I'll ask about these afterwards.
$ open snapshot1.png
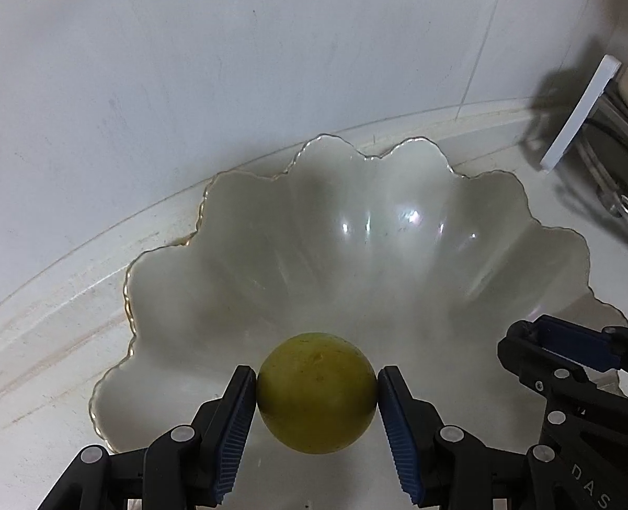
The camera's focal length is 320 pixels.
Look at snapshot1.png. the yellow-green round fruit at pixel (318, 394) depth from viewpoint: 3.6 inches
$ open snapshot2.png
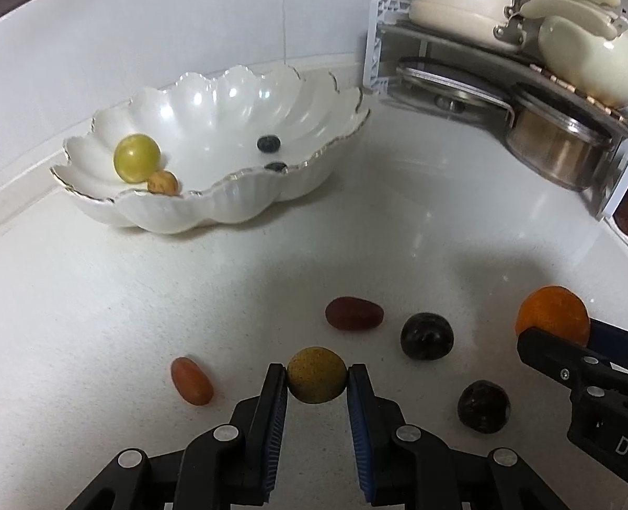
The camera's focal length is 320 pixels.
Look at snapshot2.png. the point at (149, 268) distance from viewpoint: 8.2 inches
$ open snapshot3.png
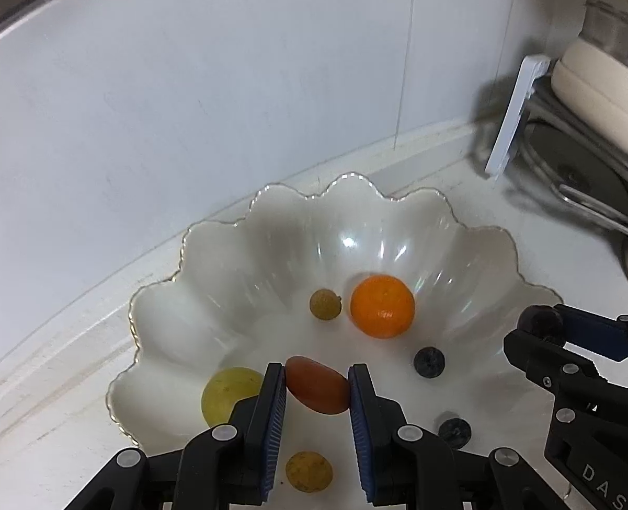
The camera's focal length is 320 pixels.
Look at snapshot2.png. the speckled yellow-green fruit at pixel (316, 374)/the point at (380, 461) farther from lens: the speckled yellow-green fruit at pixel (316, 374)
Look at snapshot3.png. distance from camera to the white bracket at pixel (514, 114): 10.3 inches
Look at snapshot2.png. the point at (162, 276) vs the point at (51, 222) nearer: the point at (162, 276)
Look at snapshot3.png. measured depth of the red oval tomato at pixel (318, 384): 4.2 inches
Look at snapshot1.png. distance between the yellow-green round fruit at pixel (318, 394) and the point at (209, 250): 3.8 inches
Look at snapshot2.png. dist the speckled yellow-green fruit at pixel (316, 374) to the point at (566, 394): 6.7 inches
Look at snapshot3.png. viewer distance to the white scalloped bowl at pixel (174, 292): 7.7 inches
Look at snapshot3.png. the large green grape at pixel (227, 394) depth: 6.3 inches
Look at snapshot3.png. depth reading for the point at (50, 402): 7.6 inches
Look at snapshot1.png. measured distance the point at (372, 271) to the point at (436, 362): 2.7 inches
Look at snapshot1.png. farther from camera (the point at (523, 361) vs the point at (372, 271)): the point at (372, 271)
